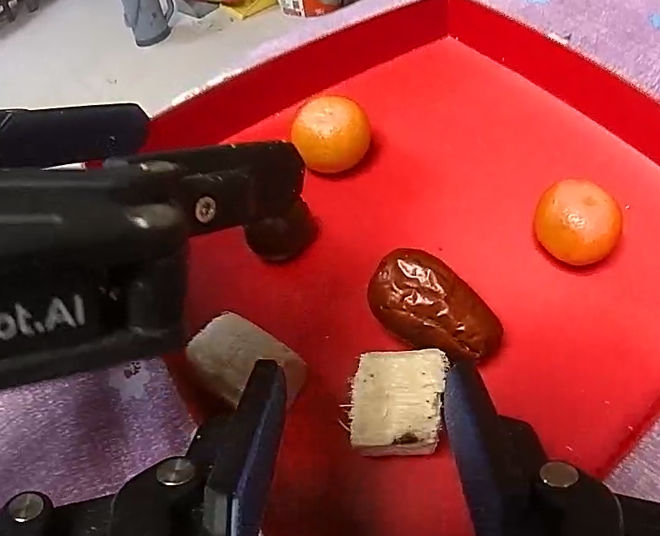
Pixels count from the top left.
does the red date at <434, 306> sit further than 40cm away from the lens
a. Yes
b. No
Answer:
b
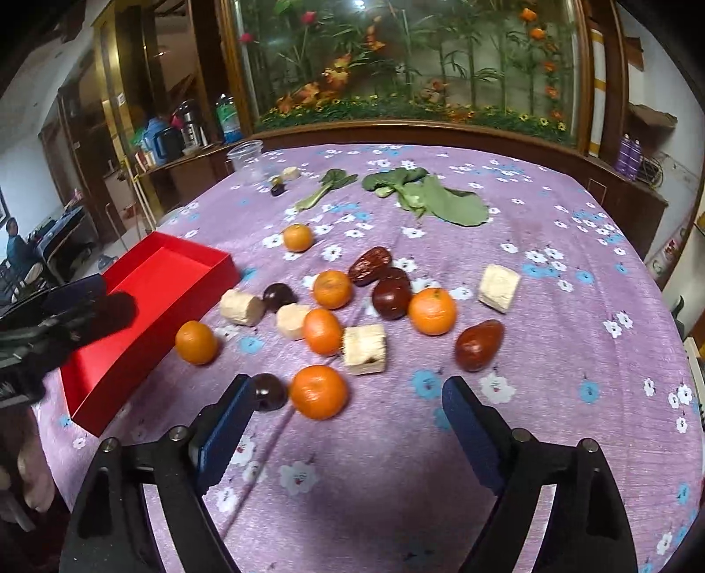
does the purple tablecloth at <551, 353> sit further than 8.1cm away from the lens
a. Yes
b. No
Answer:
a
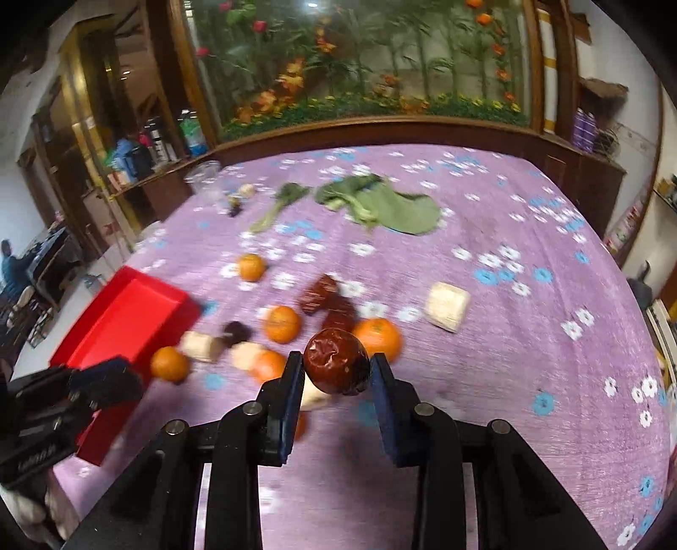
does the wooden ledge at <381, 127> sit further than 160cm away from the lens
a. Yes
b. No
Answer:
b
